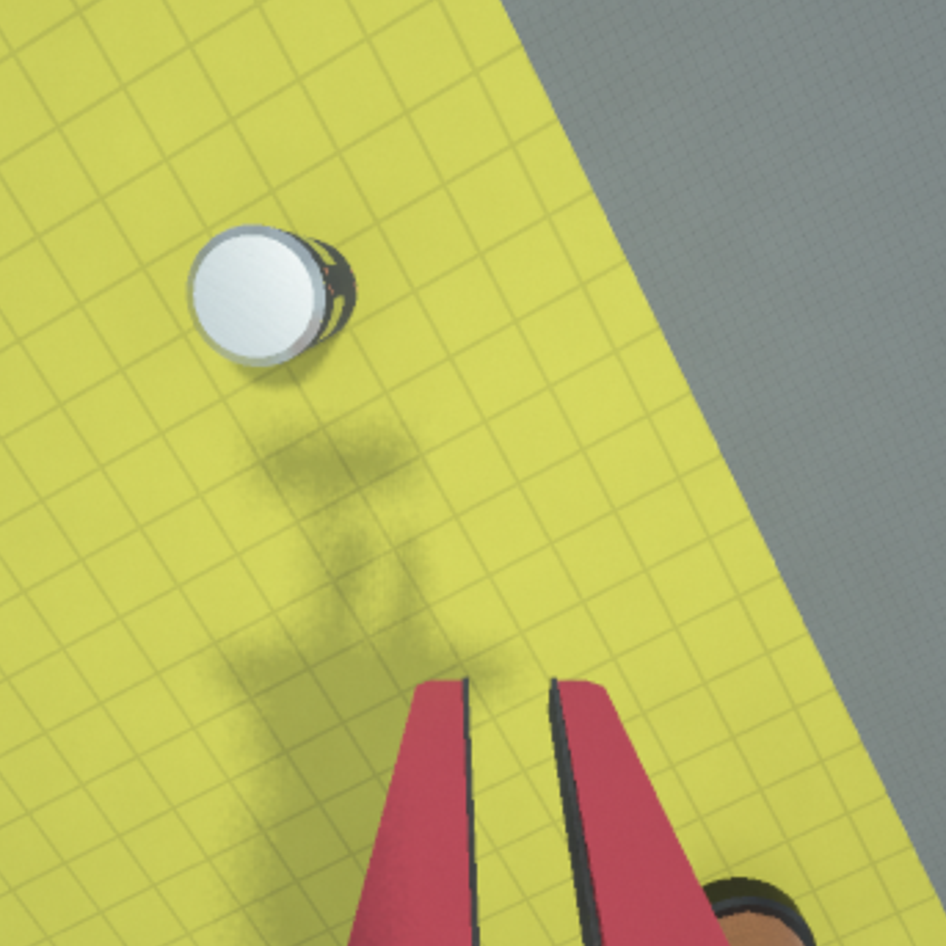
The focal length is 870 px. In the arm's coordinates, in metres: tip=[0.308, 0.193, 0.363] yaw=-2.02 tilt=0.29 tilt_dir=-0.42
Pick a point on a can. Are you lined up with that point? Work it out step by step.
Can: at (268, 293)
Where the gripper would land: (459, 379)
Offset right in the picture ≈ -0.074 m
Offset up in the picture ≈ 0.046 m
Picture right, in the arm's axes = (cos(yaw), sin(yaw)) = (cos(-2.02), sin(-2.02)) = (-0.434, -0.901)
Picture up, in the arm's axes = (-sin(yaw), cos(yaw)) = (0.901, -0.434)
Move = offset right × picture right + offset up × picture up = -0.074 × (-0.434, -0.901) + 0.046 × (0.901, -0.434) = (0.074, 0.047) m
Target = tip + move = (0.308, 0.193) + (0.074, 0.047) = (0.382, 0.240) m
Distance to move = √(0.074² + 0.047²) = 0.088 m
Lined up (within 0.02 m)? 0.088 ≥ 0.02, so no
